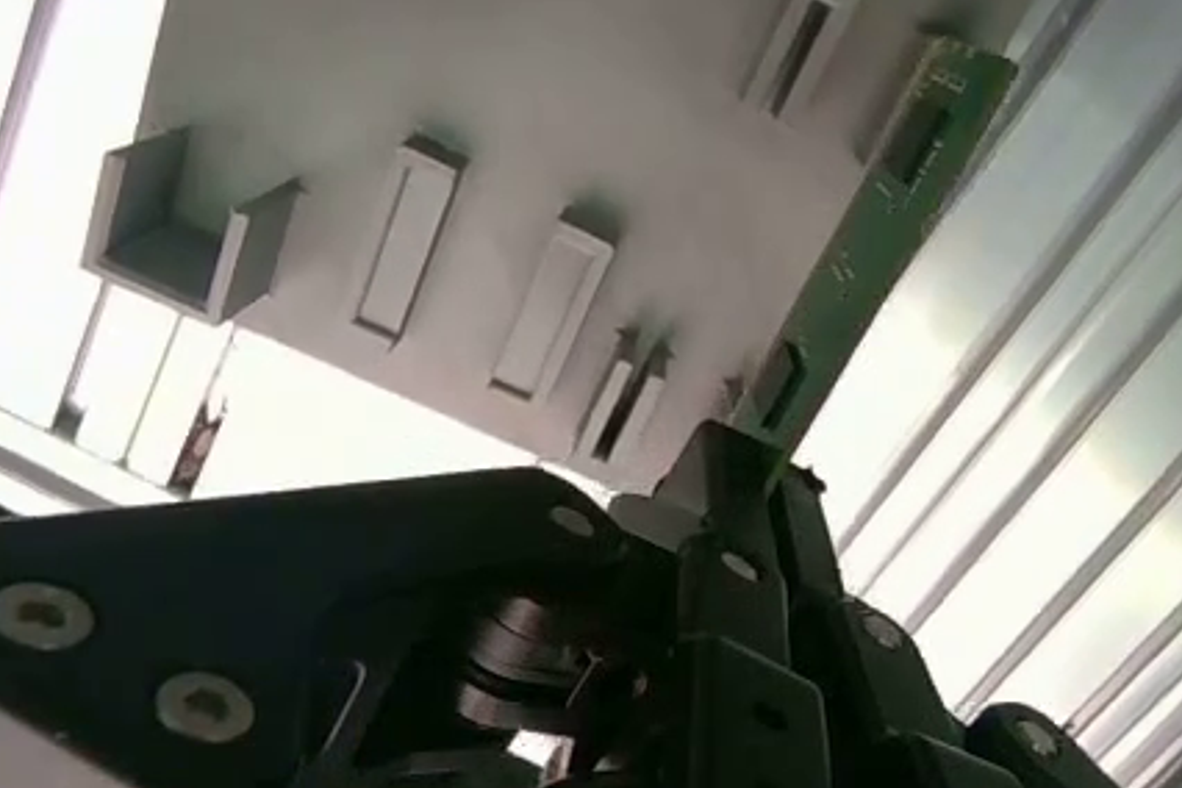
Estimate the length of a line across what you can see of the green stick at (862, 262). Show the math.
Physical size ≈ 6.2 cm
Edge pixels: (767, 439), (979, 49)
Apparent size = √((979 - 767)² + (439 - 49)²) = 444 px
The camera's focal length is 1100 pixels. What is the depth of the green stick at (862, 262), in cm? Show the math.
Depth = focal length × physical size / apparent size = 1100 × 6.2 / 444 = 15.4 cm
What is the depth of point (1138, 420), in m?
0.35
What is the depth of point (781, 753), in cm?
9.2
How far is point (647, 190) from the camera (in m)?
0.31
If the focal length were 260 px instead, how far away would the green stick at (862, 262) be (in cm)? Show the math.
Depth = focal length × physical size / apparent size = 260 × 6.2 / 444 = 3.6 cm
